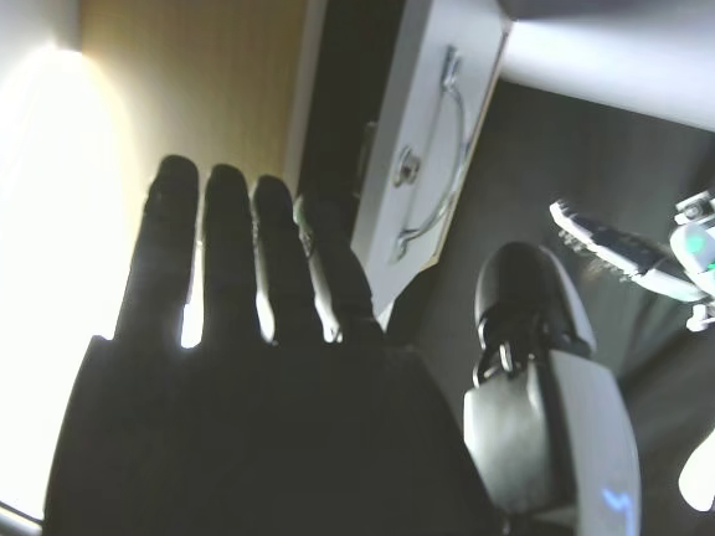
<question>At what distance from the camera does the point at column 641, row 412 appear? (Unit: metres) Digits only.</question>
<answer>0.855</answer>
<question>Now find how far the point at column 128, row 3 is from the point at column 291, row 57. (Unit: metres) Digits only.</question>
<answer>0.093</answer>
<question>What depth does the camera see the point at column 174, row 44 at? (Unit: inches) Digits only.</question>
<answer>7.6</answer>
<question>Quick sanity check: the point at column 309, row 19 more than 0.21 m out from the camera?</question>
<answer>no</answer>
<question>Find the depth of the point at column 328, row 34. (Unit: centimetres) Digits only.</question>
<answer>17.3</answer>
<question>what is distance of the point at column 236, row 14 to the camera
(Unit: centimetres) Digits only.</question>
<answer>17.6</answer>
